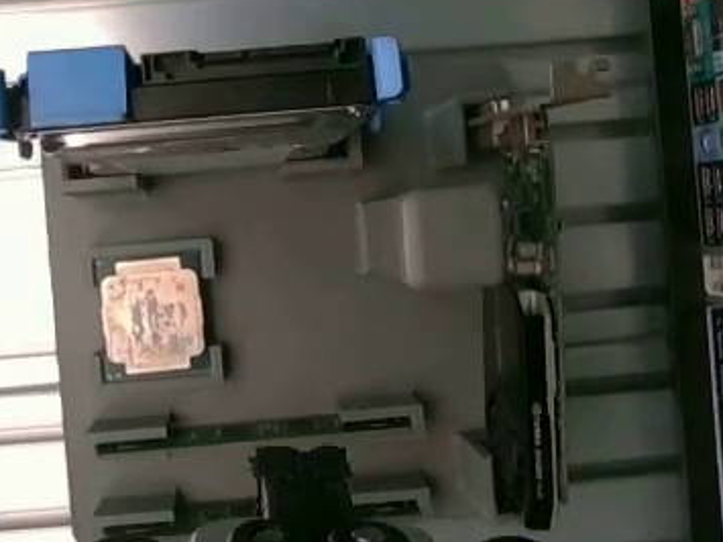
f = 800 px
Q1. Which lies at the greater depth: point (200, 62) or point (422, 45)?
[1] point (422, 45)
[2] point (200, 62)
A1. 1

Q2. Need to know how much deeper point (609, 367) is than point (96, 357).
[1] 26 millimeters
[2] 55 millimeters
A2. 2

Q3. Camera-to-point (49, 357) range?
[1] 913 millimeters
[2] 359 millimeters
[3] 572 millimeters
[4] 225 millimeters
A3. 2

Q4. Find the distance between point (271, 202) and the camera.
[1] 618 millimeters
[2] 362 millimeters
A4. 2

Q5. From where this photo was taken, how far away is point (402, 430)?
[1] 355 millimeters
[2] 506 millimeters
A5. 1

